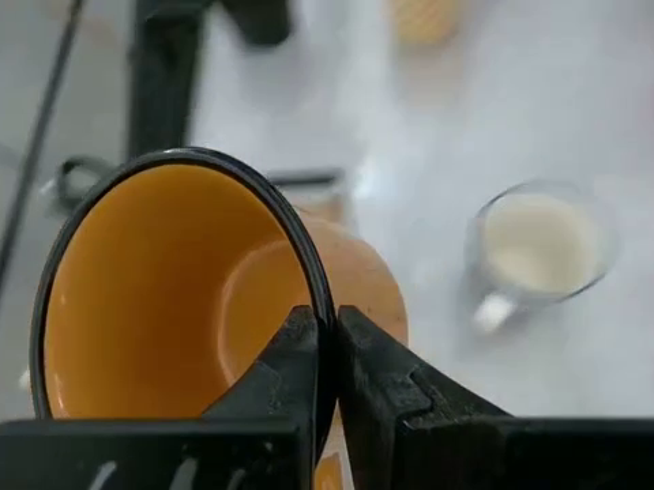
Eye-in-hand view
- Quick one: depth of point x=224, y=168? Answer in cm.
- I'd estimate 11.6 centimeters.
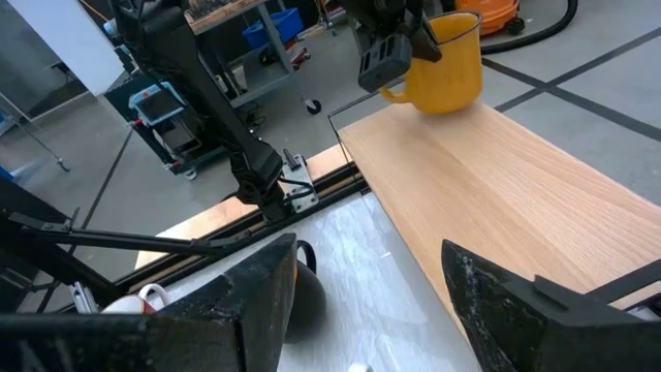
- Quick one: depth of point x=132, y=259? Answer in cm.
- I'd estimate 227.8 centimeters.
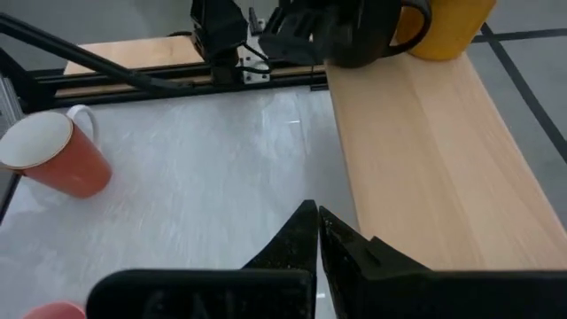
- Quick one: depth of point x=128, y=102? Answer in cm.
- I'd estimate 56.1 centimeters.
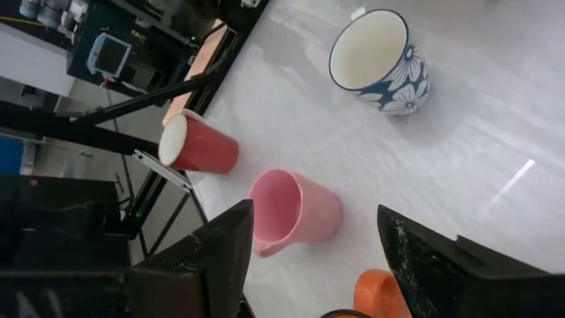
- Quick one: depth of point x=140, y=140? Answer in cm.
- I'd estimate 64.7 centimeters.
